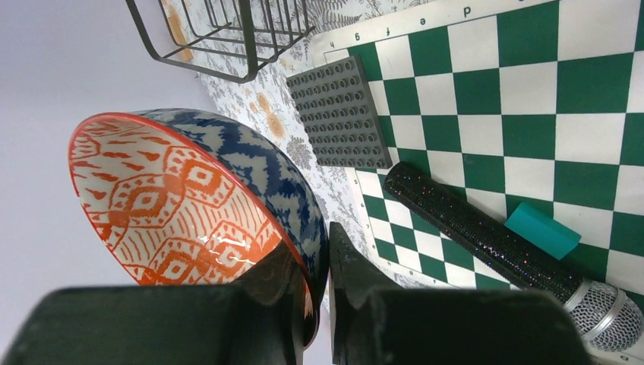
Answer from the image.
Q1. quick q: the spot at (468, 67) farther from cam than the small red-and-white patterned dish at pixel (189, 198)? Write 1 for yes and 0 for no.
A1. 1

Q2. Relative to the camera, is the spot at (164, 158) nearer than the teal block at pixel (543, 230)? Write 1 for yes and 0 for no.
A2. 1

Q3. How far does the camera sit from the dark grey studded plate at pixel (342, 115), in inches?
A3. Close to 14.8in.

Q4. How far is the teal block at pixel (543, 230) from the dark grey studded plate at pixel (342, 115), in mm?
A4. It comes to 227mm.

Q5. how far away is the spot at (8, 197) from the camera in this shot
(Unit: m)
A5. It's 0.476m away.

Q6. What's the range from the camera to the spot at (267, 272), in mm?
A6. Roughly 84mm.

